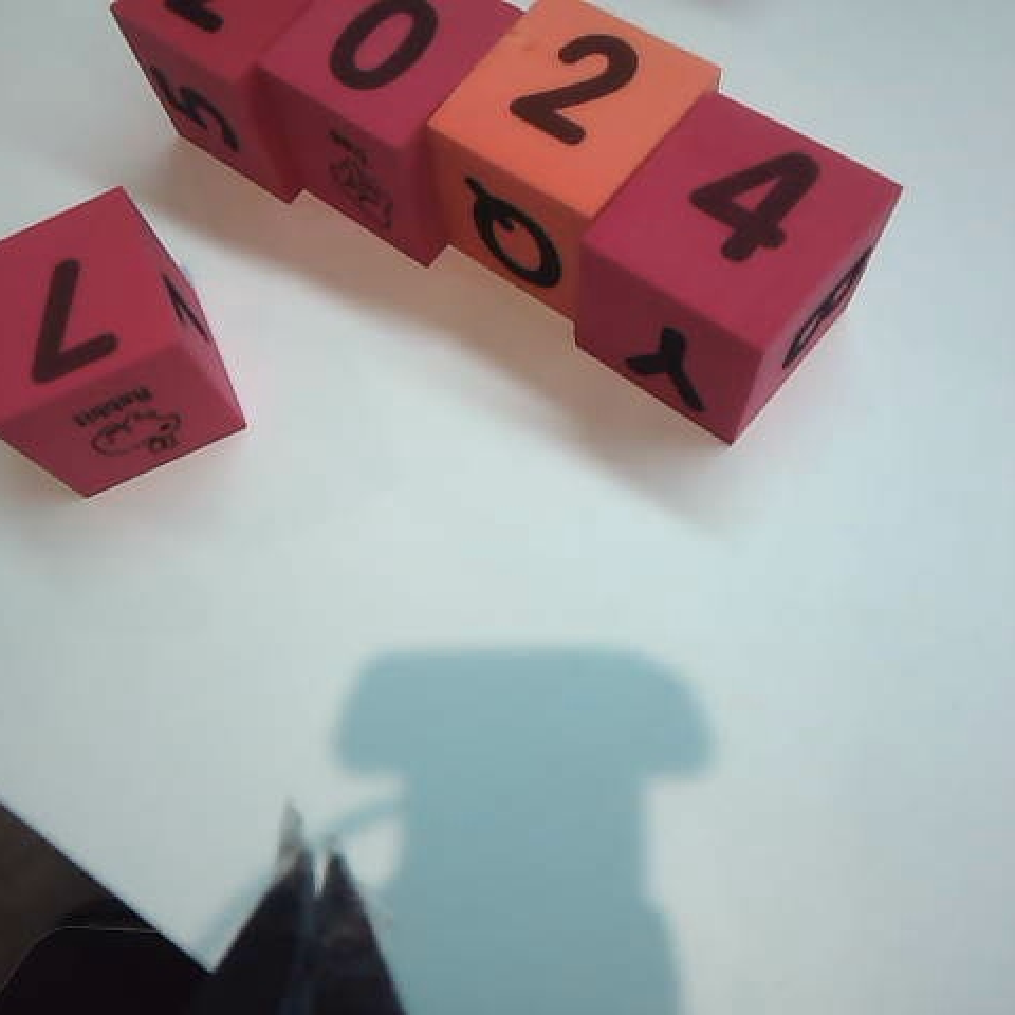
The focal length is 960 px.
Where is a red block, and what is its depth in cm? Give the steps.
Location: (94, 360)
Edges: (32, 226), (139, 473)
Size in the image = √((139 - 32)² + (473 - 226)²) = 269 px
Real size ≈ 6.9 cm
Distance from the camera = focal length × real size / size in the image = 960 × 6.9 / 269 = 24.6 cm
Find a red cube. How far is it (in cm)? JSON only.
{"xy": [358, 72], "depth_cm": 24.5}
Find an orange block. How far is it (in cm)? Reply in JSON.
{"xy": [546, 127], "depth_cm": 23.0}
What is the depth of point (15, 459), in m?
0.28
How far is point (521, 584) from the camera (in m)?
0.24
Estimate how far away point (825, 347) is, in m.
0.25
